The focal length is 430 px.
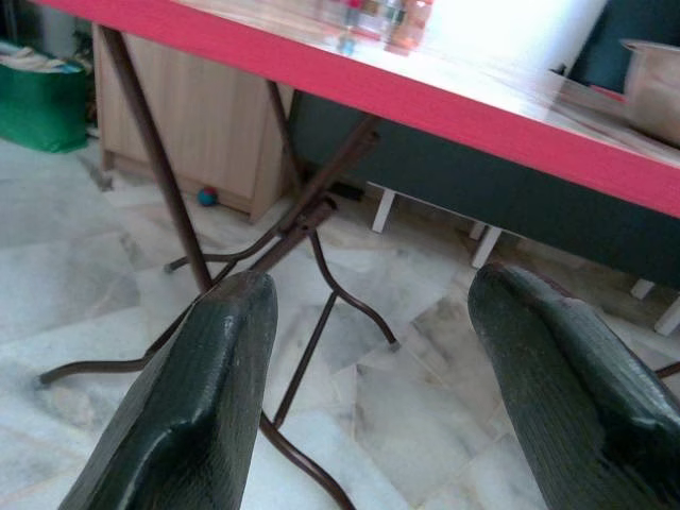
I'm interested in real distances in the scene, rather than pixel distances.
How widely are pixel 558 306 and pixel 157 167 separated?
0.560m

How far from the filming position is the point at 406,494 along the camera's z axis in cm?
81.6

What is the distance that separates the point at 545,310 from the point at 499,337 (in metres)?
0.018

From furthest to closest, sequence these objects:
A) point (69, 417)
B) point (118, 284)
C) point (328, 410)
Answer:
1. point (118, 284)
2. point (328, 410)
3. point (69, 417)

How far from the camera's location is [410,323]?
1.230 metres

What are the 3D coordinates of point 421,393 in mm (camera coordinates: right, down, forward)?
(188, 330, 1023)

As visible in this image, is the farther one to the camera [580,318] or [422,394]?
[422,394]

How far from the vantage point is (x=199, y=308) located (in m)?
0.073

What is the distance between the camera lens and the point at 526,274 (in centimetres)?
9.0

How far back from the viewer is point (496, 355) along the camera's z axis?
0.091 metres

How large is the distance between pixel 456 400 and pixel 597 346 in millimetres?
1054

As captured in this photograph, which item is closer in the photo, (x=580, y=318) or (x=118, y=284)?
(x=580, y=318)

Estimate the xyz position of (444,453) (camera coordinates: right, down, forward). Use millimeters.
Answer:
(216, 419, 906)

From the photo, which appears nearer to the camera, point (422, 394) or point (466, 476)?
point (466, 476)

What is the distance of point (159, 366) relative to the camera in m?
0.062

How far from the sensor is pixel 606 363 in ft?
0.203

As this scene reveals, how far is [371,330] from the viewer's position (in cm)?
116.3

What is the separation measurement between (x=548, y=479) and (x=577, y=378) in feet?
0.067

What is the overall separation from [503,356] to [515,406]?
10mm

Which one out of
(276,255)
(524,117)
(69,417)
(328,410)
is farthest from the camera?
(328,410)

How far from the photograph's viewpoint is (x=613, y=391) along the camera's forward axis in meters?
0.058

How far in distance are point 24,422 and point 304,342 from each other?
56.0 cm

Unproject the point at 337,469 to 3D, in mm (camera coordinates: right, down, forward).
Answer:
(-9, 410, 821)
